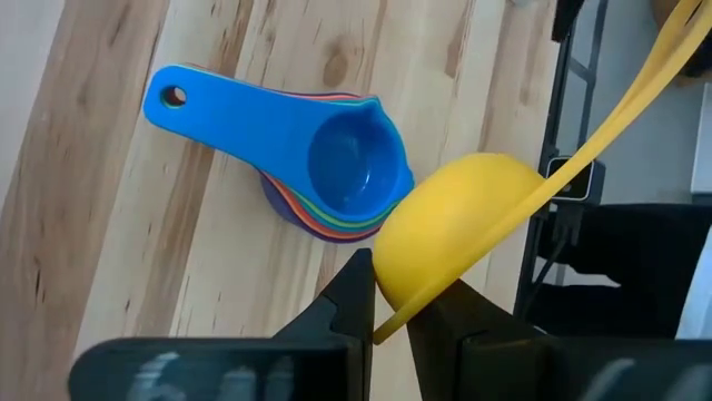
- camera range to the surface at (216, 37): 22.0 centimeters.
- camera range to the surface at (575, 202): 35.2 centimeters.
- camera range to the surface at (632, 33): 219.5 centimeters.
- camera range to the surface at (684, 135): 239.4 centimeters.
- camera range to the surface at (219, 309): 22.7 centimeters.
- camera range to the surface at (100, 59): 19.2 centimeters.
